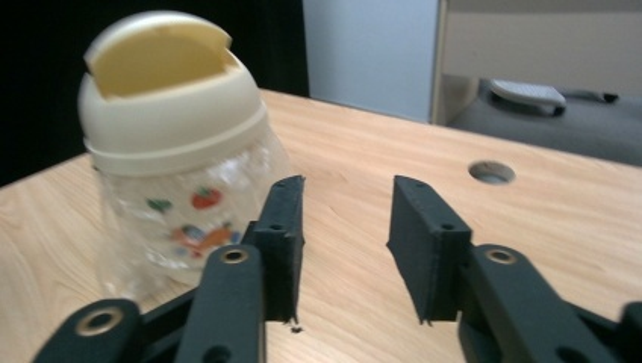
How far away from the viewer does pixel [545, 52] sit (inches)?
47.3 inches
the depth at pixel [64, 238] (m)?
0.367 metres
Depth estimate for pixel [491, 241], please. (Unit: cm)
29.6 centimetres
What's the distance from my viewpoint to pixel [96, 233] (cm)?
36.8 centimetres
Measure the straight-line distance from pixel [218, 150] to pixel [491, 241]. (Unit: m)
0.247 metres
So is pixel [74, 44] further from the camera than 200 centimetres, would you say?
no
